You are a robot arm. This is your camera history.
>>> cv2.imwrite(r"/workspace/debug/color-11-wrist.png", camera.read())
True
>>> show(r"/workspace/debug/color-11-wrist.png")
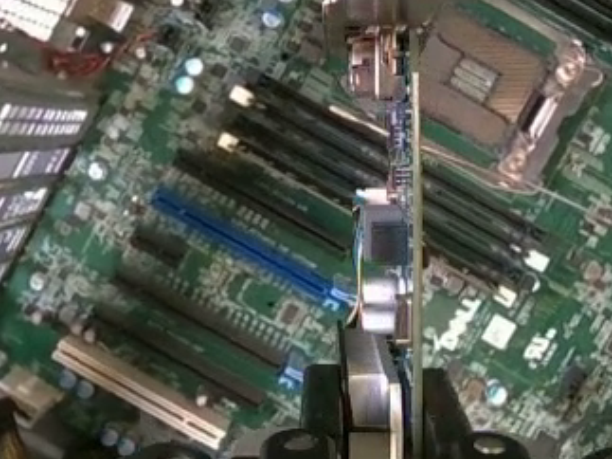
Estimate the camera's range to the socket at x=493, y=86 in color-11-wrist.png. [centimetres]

32.9 centimeters

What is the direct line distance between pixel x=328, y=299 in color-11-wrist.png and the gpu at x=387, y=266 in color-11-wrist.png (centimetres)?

18.9 centimeters

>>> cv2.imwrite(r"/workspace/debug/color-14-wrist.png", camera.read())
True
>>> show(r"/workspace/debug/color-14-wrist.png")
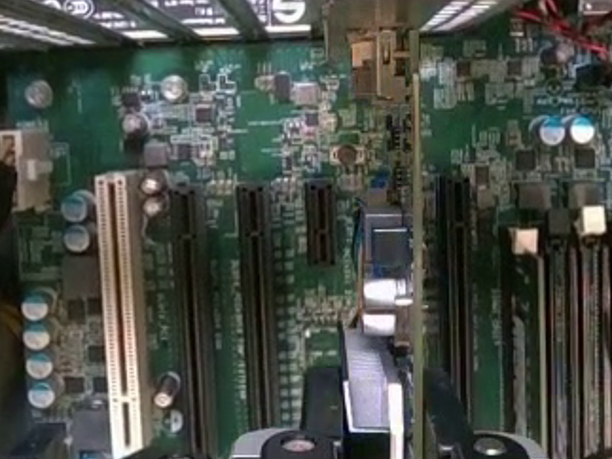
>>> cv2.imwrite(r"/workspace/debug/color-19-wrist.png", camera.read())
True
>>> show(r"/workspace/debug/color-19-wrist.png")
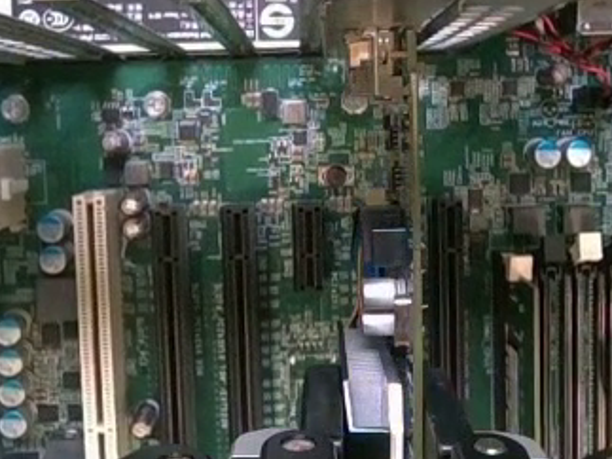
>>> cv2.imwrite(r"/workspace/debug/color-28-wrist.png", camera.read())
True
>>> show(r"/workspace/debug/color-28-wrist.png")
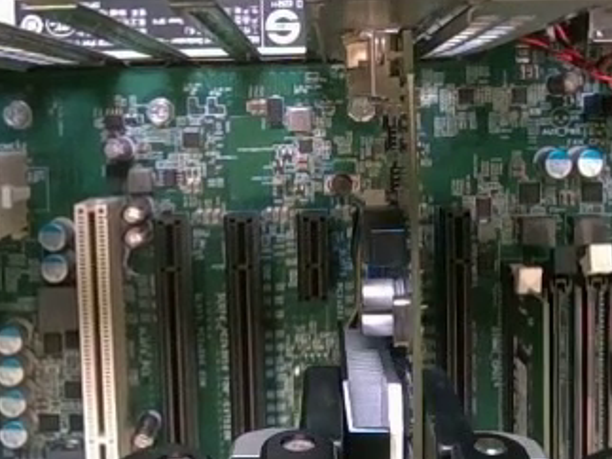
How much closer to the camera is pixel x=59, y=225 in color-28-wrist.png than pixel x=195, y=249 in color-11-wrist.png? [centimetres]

13.1 centimeters

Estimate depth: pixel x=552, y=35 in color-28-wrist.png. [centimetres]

19.9 centimeters

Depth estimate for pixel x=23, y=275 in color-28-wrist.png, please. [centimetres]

22.3 centimeters

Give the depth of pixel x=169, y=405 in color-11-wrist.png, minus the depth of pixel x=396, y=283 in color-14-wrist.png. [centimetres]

19.9 centimeters

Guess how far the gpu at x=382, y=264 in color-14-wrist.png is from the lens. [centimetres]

14.7 centimeters

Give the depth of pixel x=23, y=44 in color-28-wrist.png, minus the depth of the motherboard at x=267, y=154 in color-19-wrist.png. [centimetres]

-6.6 centimeters

